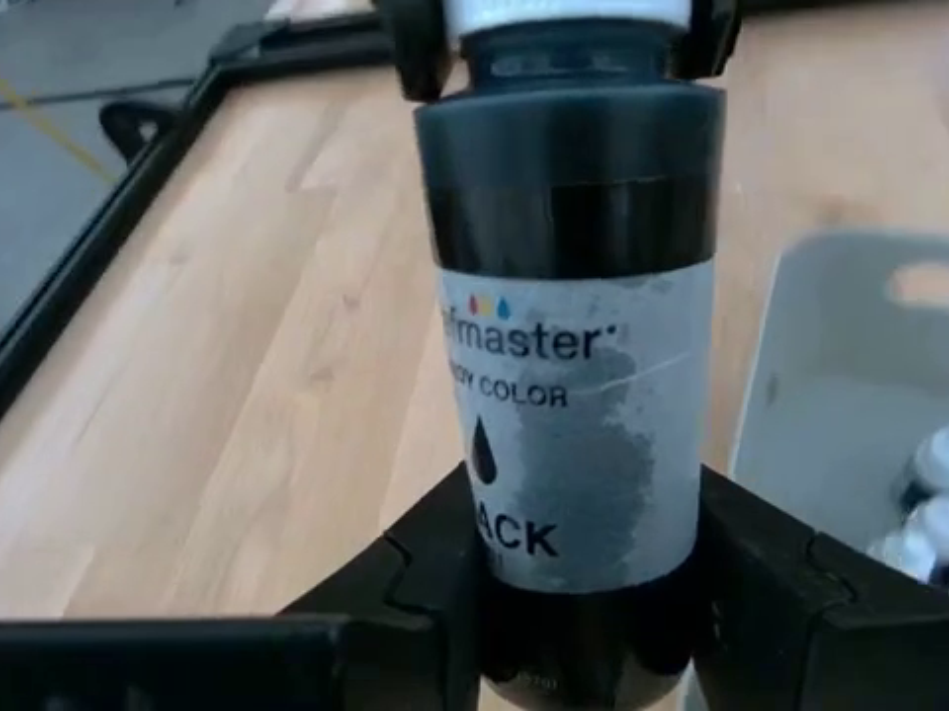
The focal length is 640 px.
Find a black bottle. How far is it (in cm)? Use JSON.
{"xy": [570, 151], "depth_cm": 6.0}
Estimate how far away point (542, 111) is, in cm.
5.9
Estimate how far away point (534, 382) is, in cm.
6.7
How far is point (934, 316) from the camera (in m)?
0.24
